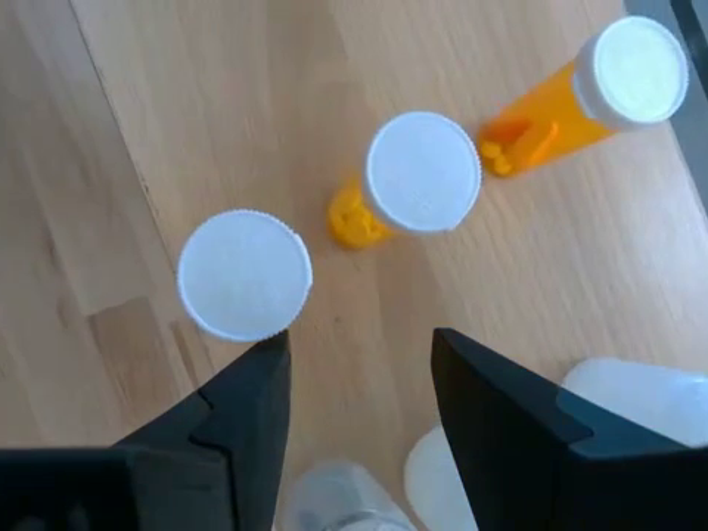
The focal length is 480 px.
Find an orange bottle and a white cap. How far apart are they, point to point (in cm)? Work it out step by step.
Orange bottle: at (617, 89), depth ≈ 11.2 cm
White cap: at (244, 270), depth ≈ 9.1 cm
Offset in the image plane ≈ 9.5 cm
Depth offset = 11.2 - 9.1 = 2.1 cm
Total distance = √(offset in the image plane² + depth offset²) = √(9.5² + 2.1²) = 9.7 cm
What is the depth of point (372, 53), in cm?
17.4
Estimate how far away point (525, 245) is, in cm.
17.7
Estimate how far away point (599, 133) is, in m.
0.125
